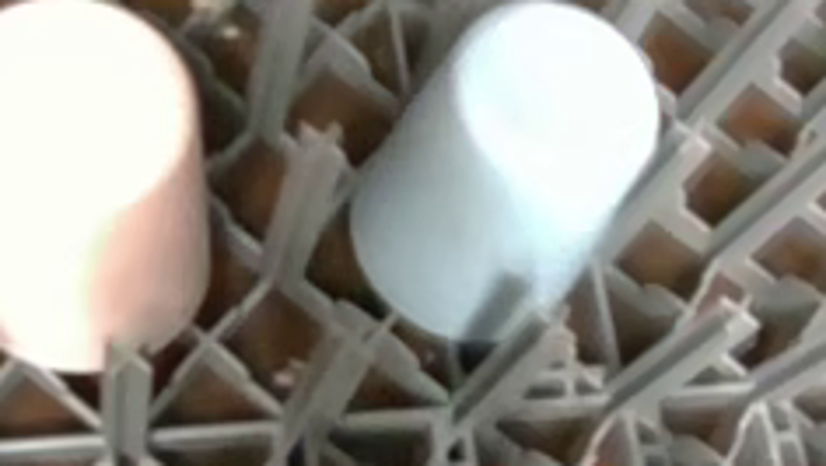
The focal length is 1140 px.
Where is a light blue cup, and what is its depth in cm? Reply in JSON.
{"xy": [505, 162], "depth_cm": 29.7}
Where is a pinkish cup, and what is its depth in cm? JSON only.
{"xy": [75, 180], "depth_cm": 25.5}
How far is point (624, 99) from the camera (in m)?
0.296
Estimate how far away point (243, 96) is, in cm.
38.3
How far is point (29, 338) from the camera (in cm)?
30.6
